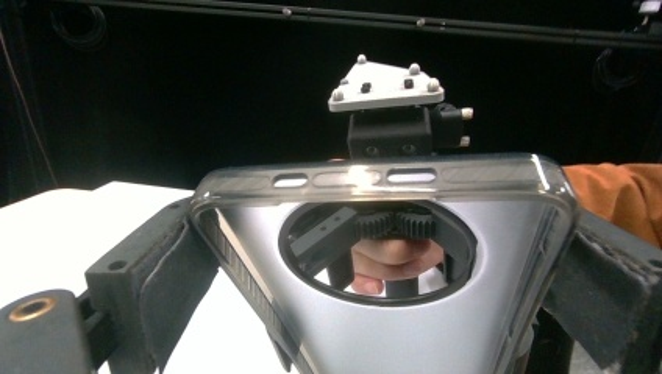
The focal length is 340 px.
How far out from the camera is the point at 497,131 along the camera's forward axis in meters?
1.09

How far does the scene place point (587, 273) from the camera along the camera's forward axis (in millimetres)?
69

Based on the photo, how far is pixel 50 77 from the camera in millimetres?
1199

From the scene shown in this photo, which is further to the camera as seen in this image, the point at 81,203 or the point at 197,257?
the point at 81,203

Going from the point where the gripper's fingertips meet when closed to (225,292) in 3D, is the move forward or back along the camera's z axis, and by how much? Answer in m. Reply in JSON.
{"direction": "forward", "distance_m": 0.199}

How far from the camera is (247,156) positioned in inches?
49.70

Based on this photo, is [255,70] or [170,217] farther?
[255,70]

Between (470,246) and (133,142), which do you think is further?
(133,142)

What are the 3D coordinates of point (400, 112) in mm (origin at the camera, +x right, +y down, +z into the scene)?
(39, -42, 191)

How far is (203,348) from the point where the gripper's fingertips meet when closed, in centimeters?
20.5

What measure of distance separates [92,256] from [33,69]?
1.21 m

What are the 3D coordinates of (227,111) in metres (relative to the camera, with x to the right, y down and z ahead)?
(-0.375, -0.273, 1.217)

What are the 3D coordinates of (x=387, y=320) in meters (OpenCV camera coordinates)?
(0.015, 0.034, 0.087)

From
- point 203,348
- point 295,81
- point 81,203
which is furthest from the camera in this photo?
point 295,81

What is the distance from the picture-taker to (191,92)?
47.83 inches

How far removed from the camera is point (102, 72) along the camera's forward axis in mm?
1236

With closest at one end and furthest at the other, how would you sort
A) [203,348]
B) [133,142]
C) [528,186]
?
1. [528,186]
2. [203,348]
3. [133,142]

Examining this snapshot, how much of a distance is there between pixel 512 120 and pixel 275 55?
79.7 centimetres

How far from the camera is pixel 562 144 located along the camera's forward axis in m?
1.08

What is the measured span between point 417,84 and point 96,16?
1.44 metres

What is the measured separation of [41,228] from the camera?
39.4cm

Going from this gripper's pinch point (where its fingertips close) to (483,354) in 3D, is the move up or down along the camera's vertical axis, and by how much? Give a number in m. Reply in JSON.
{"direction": "down", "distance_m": 0.036}

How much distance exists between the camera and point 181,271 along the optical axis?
0.245ft

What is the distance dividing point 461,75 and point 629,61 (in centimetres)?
47.6

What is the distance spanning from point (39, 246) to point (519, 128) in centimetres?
119.2

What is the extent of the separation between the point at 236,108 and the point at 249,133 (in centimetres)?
9.7

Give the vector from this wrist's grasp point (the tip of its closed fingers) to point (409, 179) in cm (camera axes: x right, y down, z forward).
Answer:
(0.7, -0.9, -4.4)
